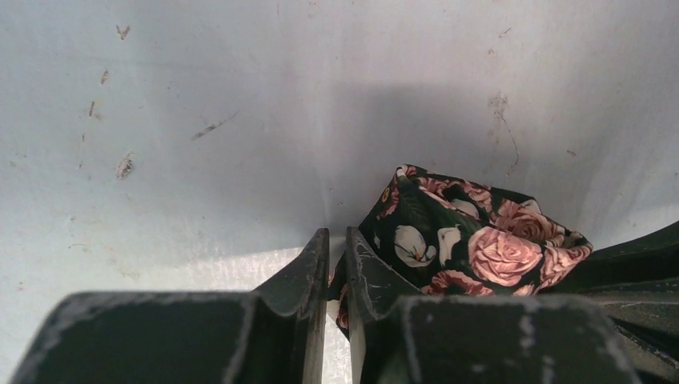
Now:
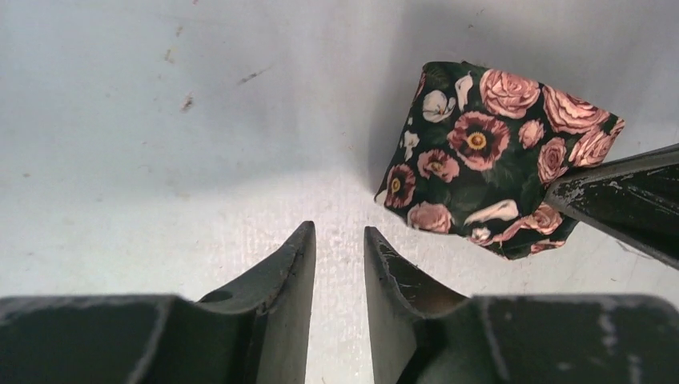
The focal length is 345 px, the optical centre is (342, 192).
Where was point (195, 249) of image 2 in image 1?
hidden
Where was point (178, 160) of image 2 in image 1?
[120, 234]
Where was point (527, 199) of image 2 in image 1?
moved
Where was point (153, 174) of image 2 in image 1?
[88, 252]
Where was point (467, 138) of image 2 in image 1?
moved
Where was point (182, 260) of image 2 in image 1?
hidden
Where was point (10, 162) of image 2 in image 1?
out of view
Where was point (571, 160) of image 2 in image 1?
moved
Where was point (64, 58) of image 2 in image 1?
out of view
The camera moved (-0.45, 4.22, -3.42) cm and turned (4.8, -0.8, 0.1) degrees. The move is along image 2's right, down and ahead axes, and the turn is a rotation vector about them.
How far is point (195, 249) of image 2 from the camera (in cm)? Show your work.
Match in image 1: hidden, so can't triangulate
Depth ≈ 17.7 cm
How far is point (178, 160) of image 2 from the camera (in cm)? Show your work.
Match in image 1: (120, 234)
Lens distortion: small
Without the rotation = (120, 234) rotated by (-4.8, 0.8, -0.1) degrees = (124, 264)
Disparity in y = 264 − 160 = 104 px
Pixels from centre = 264 − 192 = 72 px
Depth = (focal length × move down − pixels from centre × move ahead) / disparity = (345 × 4.22 − 72 × (-3.42)) / 104 = (1455.9 − (-246.24)) / 104 = 1702.14 / 104 = 16.4 cm
